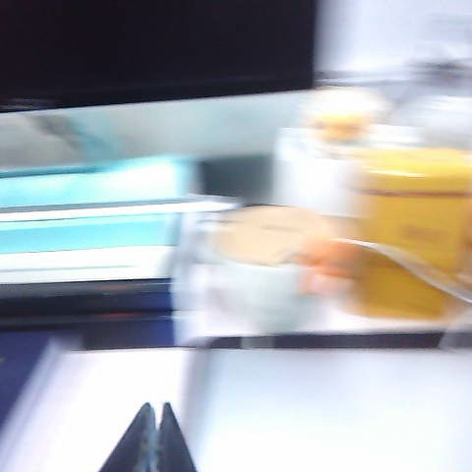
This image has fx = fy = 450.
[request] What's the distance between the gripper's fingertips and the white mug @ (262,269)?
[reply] 23.9 cm
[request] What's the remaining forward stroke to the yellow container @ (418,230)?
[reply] 23.5 cm
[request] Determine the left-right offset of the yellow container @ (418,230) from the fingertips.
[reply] Right: 16.9 cm
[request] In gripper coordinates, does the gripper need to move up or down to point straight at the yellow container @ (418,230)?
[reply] Down
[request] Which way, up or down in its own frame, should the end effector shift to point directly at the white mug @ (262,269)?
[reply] Down
